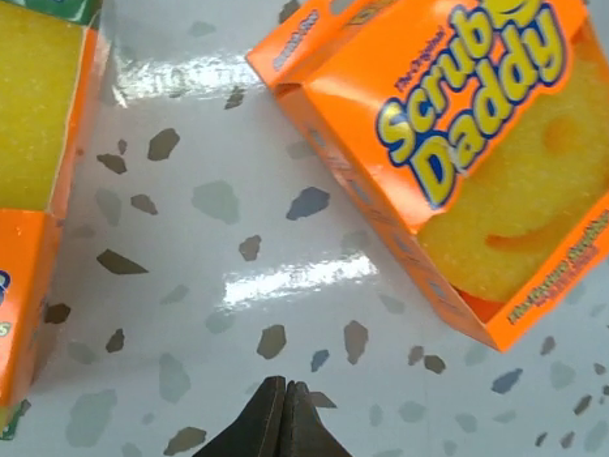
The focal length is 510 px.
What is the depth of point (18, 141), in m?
0.116
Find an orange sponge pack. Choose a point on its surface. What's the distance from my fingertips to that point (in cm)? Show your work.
Where the fingertips would meet: at (285, 390), depth ≈ 14.8 cm
Orange sponge pack: at (466, 111), depth ≈ 17.5 cm
Forward = object depth - fingertip depth = 17.5 - 14.8 = 2.7 cm
Right of the fingertips ≈ 6.1 cm
Down from the fingertips ≈ -9.2 cm
Straight-line distance = sqrt(forward^2 + right^2 + down^2) = sqrt(2.7^2 + 6.1^2 + (-9.2)^2) = 11.4 cm
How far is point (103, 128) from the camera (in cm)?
18.0
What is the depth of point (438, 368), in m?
0.254
